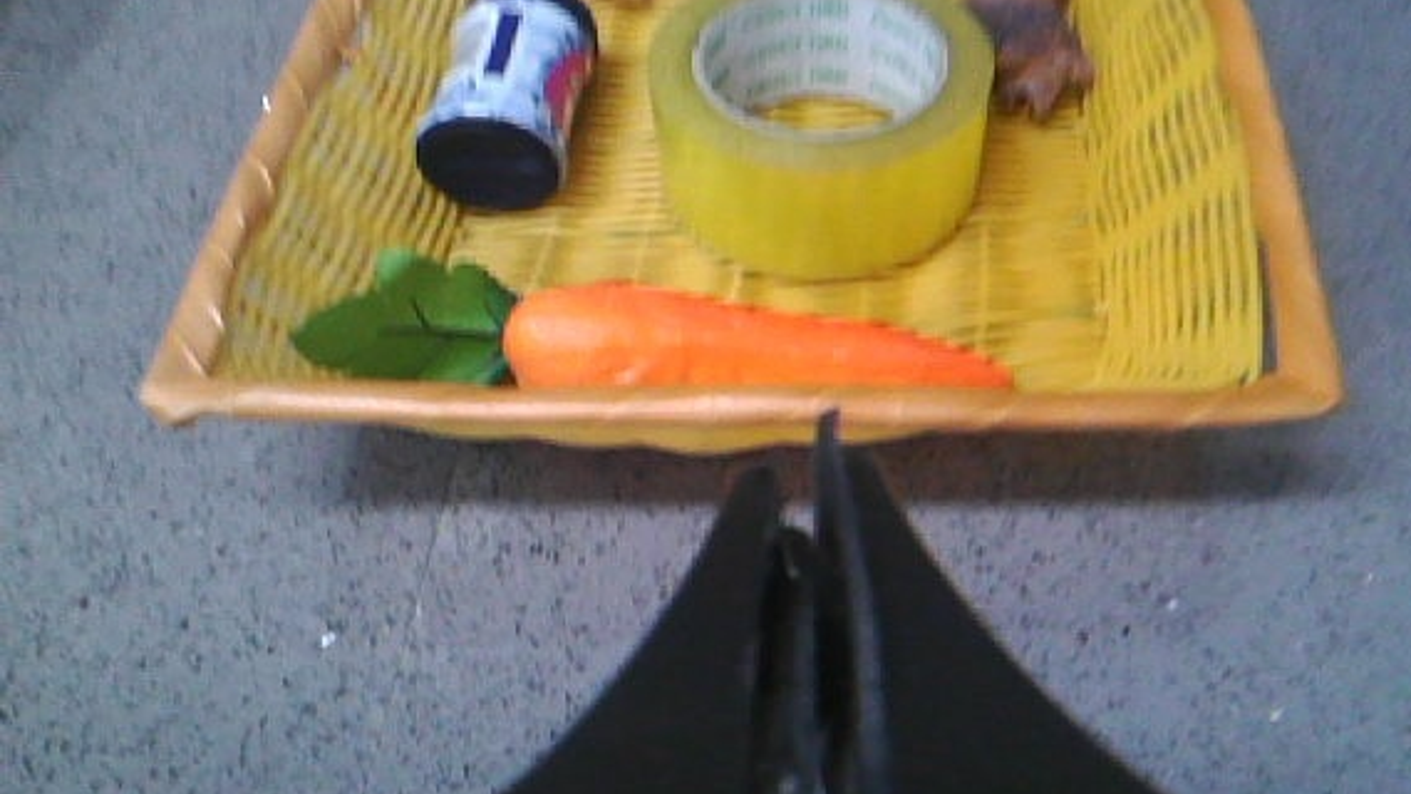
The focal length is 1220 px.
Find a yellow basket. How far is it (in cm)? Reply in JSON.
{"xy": [1132, 266], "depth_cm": 37.2}
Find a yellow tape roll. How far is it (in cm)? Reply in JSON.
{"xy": [812, 204], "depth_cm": 35.9}
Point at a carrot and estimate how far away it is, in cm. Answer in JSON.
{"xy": [608, 333], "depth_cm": 32.7}
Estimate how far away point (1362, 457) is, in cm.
35.0
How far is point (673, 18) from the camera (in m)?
0.403
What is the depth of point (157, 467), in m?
0.358
